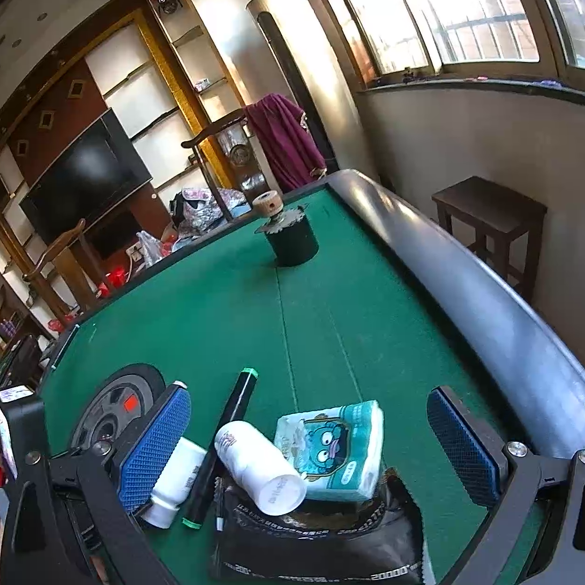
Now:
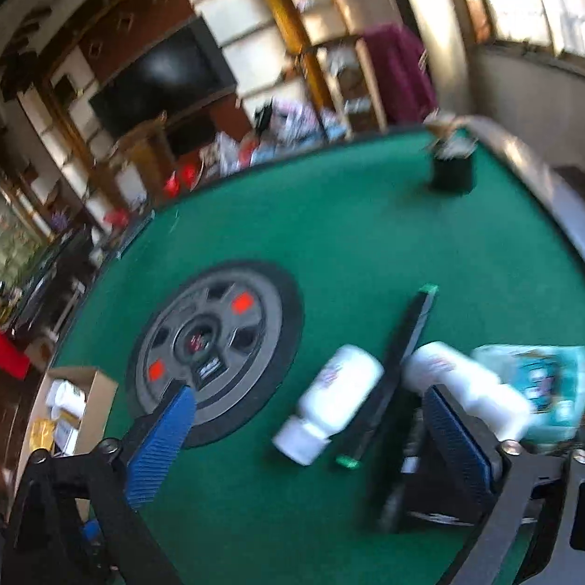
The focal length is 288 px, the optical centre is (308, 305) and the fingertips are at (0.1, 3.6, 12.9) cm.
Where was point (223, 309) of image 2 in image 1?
[118, 410]
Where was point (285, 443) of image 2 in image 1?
[147, 516]
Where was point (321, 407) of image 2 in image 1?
[162, 485]
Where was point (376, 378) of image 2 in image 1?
[201, 456]
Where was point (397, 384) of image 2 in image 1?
[216, 458]
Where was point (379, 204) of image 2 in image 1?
[234, 291]
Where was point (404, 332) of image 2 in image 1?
[226, 413]
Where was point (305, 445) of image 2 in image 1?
[161, 514]
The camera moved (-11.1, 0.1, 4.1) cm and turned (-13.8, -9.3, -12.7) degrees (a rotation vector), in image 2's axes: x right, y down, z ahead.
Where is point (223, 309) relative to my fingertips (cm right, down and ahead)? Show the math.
Match in image 1: (118, 410)
Lens distortion: too large to triangulate
Estimated depth ≈ 29.8 cm
Right of the camera ≈ -9.1 cm
Down from the camera ≈ 0.4 cm
Offset = (right, down, depth) - fingertips = (-9.1, 0.4, 29.8) - (0.1, 3.6, 12.9) = (-9.2, -3.2, 16.9) cm
Would closing now pinch that exact spot? no
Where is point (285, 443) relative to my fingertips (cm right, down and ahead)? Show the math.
Match in image 1: (147, 516)
Lens distortion: too large to triangulate
Estimated depth ≈ 16.1 cm
Right of the camera ≈ -1.4 cm
Down from the camera ≈ 8.5 cm
Offset = (right, down, depth) - fingertips = (-1.4, 8.5, 16.1) - (0.1, 3.6, 12.9) = (-1.5, 4.9, 3.2) cm
Would closing now pinch that exact spot? no
